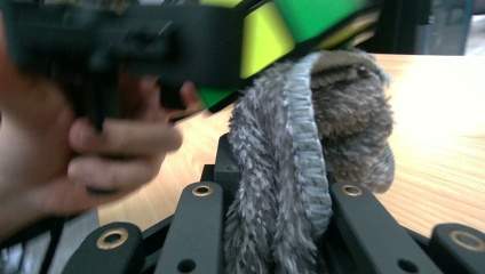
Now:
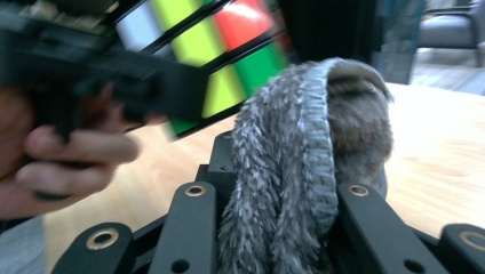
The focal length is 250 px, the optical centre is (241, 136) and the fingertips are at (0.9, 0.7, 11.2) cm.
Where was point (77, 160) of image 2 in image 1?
[120, 152]
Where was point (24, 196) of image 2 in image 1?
[78, 192]
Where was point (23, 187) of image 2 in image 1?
[76, 183]
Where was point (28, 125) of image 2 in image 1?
[68, 117]
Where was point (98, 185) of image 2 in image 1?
[145, 178]
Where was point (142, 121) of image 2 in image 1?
[182, 106]
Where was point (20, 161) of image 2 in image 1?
[67, 156]
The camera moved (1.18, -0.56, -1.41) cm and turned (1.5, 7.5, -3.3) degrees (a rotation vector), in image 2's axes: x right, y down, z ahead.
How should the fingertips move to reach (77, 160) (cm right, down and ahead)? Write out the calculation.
Same point in image 1: (120, 152)
Lens distortion: small
With the camera's turn undone = (120, 152) rotated by (-1.5, -7.5, 3.3) degrees = (75, 152)
Parallax in y = 152 - 160 = -8 px, too small to triangulate
Depth ≈ 14.8 cm
Right of the camera ≈ -9.9 cm
Down from the camera ≈ 1.4 cm
From the fingertips = (right, down, depth) - fingertips = (-9.9, 1.4, 14.8) - (0.9, 0.7, 11.2) = (-10.8, 0.7, 3.6) cm
Is that point where the fingertips would close? no
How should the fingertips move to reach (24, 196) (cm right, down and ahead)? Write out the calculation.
Same point in image 1: (78, 192)
Lens distortion: small
With the camera's turn undone = (78, 192) rotated by (-1.5, -7.5, 3.3) degrees = (22, 194)
Parallax in x = 22 - 24 = -2 px, too small to triangulate
Depth ≈ 14.2 cm
Right of the camera ≈ -12.5 cm
Down from the camera ≈ 3.5 cm
From the fingertips = (right, down, depth) - fingertips = (-12.5, 3.5, 14.2) - (0.9, 0.7, 11.2) = (-13.4, 2.8, 3.0) cm
Is that point where the fingertips would close? no
